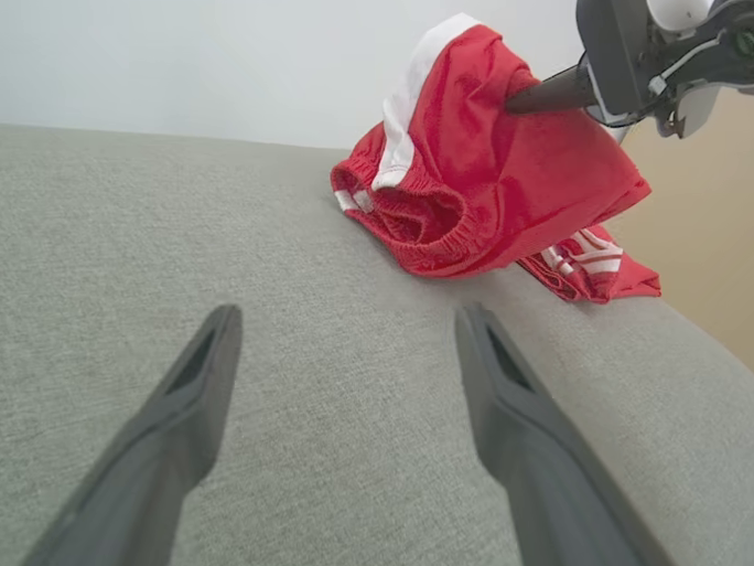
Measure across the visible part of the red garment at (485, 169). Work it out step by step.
True size ~ 12.5 cm
Edges: (399, 264), (536, 114)
Size in pixels = sqrt((536 - 399)**2 + (264 - 114)**2) = 203 px
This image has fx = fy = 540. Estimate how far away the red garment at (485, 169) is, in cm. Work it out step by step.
Depth = focal length * true size / size in pixels = 540 * 12.5 / 203 = 33.3 cm
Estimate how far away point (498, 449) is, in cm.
8.1
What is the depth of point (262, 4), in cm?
62.4
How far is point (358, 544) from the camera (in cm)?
18.4
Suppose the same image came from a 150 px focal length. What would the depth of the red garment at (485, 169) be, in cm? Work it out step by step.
Depth = focal length * true size / size in pixels = 150 * 12.5 / 203 = 9.2 cm
